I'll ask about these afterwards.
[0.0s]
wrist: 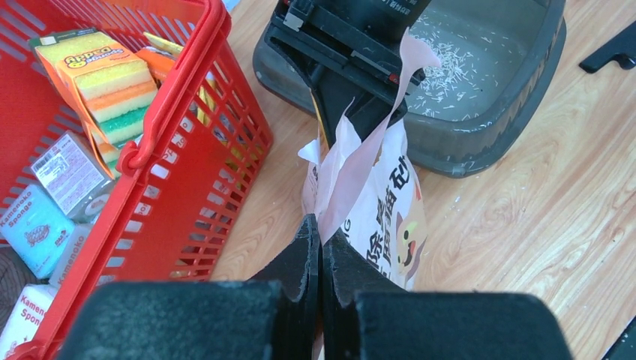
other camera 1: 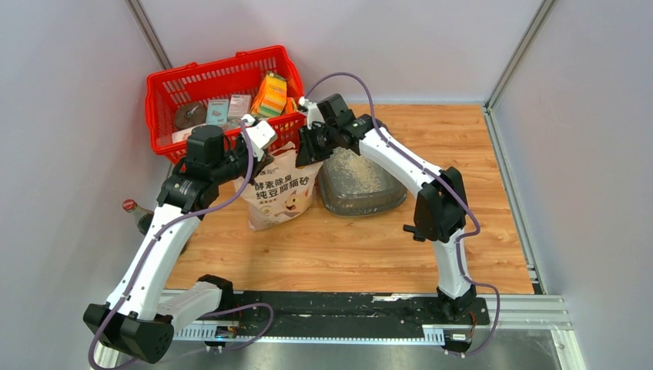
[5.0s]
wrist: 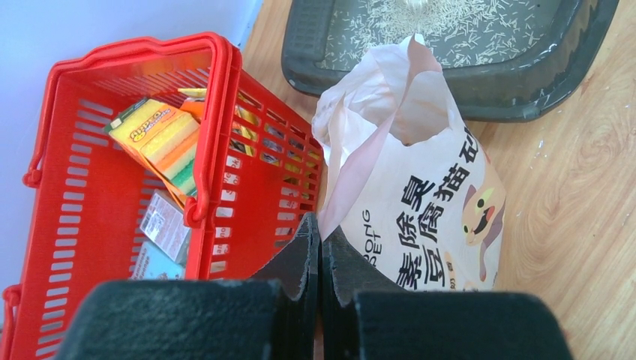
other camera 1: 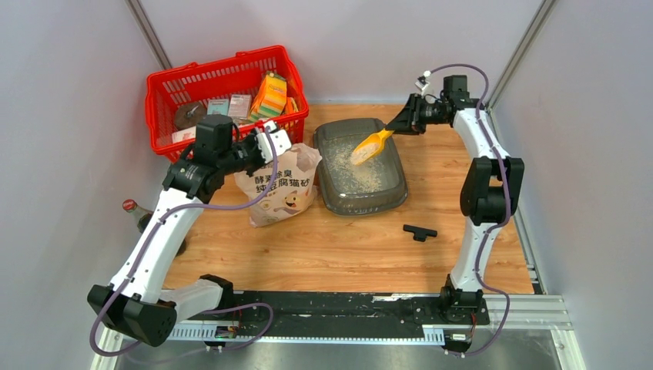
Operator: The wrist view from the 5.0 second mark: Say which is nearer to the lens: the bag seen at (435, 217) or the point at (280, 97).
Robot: the bag seen at (435, 217)
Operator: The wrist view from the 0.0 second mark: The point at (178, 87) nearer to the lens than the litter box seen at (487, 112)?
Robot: yes
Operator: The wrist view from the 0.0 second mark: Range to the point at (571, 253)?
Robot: 0.367 m
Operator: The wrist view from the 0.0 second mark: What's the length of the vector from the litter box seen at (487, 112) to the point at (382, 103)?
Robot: 0.149 m
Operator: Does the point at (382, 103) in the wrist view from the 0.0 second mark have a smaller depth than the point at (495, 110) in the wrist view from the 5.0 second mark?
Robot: yes
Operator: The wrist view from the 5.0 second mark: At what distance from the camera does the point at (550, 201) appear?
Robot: 0.339 m
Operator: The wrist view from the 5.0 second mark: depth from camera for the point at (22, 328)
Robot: 0.401 m
